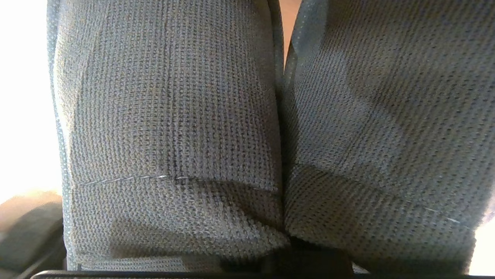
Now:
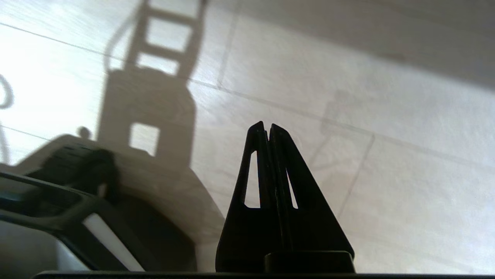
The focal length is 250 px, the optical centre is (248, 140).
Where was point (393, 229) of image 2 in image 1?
out of view
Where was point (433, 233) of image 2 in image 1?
out of view
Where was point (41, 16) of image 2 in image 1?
out of view
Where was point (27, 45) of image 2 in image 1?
out of view
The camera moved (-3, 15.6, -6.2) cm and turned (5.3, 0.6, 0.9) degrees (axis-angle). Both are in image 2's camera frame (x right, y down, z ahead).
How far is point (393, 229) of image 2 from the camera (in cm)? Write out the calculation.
Same point in image 1: out of view, so can't triangulate
Estimated depth ≈ 47.7 cm
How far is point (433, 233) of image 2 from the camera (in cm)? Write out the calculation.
Same point in image 1: out of view, so can't triangulate
Estimated depth ≈ 47.0 cm
